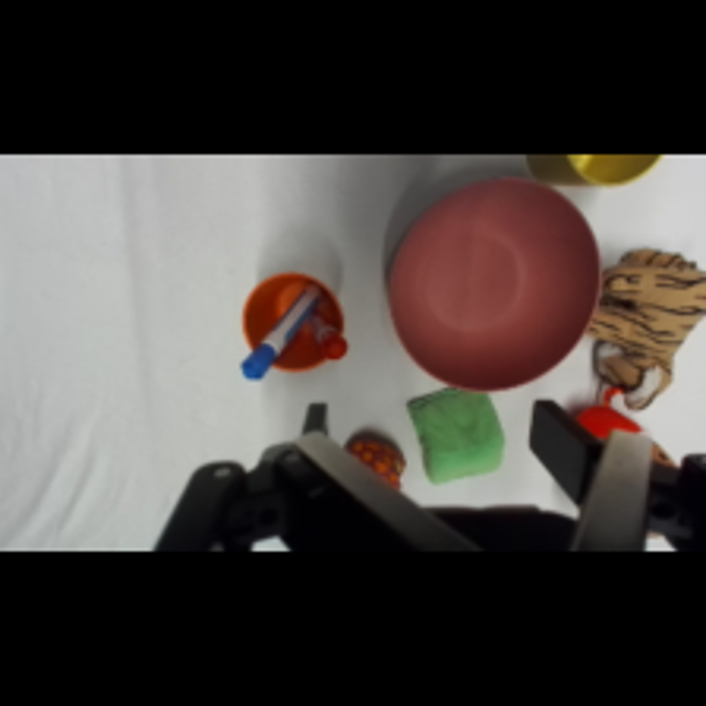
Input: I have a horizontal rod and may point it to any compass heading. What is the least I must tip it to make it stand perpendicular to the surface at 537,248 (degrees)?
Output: 33 degrees
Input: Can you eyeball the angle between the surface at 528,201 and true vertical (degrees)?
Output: 21 degrees
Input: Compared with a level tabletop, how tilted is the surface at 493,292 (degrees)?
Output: 1 degree
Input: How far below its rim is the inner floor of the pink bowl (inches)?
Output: 2.3 inches
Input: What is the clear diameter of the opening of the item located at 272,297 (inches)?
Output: 2.9 inches
